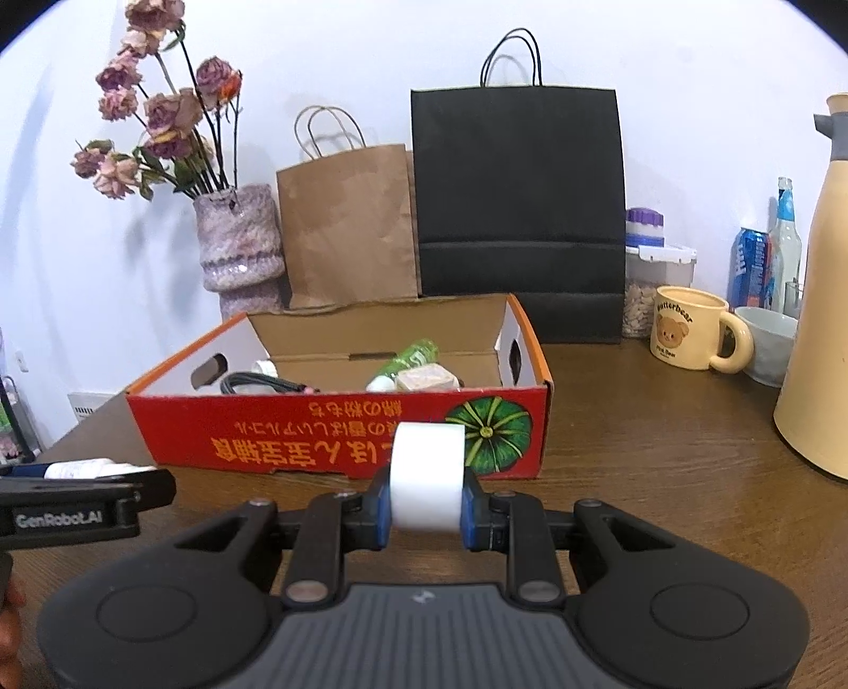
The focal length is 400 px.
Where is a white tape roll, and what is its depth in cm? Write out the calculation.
Location: (428, 453)
Edge pixels: (390, 475), (463, 478)
Span in pixels = sqrt((463 - 390)**2 + (478 - 475)**2) = 73 px
Actual span ~ 2.2 cm
Distance from the camera = focal length * actual span / span in pixels = 400 * 2.2 / 73 = 12.1 cm
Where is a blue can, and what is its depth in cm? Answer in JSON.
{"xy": [749, 283], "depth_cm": 44.7}
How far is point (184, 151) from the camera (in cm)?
38.0
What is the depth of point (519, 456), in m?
0.244
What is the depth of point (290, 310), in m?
0.456
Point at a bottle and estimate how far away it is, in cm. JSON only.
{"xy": [422, 352], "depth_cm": 39.3}
